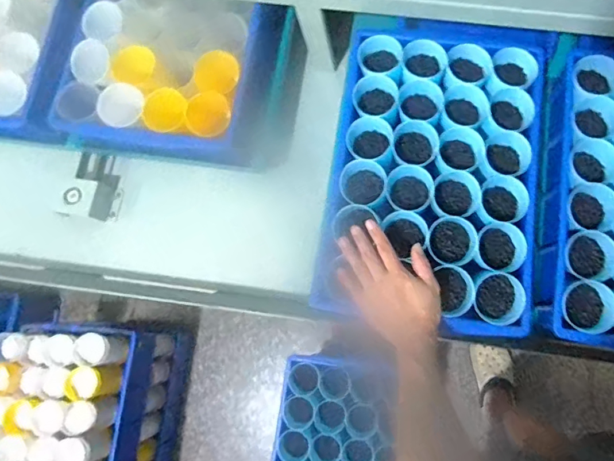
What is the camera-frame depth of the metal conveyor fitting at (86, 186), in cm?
76.5
